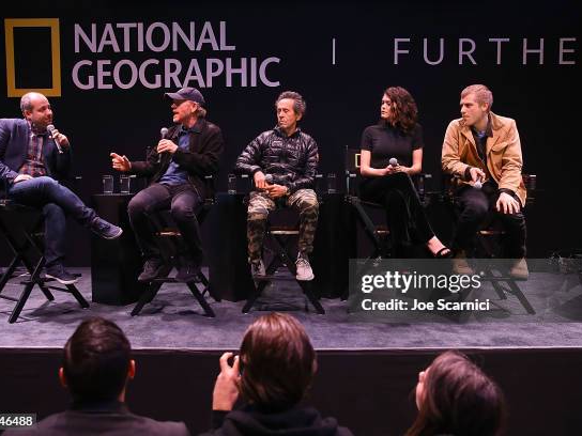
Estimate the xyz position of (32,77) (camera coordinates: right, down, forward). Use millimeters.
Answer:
(-2562, -1395, 6144)

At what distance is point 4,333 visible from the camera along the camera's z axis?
11.9 ft

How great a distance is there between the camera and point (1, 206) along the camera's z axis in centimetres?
414

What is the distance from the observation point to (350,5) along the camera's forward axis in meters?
6.02

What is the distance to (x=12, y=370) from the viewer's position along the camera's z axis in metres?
3.23

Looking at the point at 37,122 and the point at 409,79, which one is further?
the point at 409,79

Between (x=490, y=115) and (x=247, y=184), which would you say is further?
(x=247, y=184)

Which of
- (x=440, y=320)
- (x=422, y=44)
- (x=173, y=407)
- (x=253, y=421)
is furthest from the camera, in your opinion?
(x=422, y=44)

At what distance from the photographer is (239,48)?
609 cm

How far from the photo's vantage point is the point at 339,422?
3.17m

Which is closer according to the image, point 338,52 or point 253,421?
point 253,421

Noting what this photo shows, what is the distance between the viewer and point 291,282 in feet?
18.0

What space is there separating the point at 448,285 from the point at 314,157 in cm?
131

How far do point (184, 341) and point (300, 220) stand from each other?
4.04 ft

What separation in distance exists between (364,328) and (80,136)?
12.6 ft

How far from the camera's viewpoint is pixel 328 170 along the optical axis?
6.23 m

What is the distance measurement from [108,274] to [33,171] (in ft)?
2.94

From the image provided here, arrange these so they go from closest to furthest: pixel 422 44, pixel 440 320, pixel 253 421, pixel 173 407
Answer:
pixel 253 421 → pixel 173 407 → pixel 440 320 → pixel 422 44

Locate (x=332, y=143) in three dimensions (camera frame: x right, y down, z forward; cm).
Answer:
(41, -74, 621)

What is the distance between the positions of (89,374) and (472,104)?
11.0 feet

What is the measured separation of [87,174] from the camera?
6305 millimetres

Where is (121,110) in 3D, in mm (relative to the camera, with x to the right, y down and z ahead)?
(-1698, -1076, 6204)

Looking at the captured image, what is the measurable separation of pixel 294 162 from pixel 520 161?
61.2 inches
